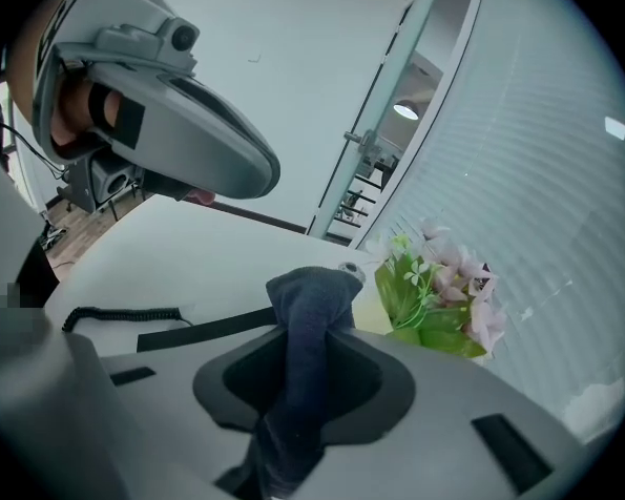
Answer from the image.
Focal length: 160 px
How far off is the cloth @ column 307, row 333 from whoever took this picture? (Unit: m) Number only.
0.095

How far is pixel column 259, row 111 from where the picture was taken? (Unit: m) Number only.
0.958

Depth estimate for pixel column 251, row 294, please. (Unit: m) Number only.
0.223

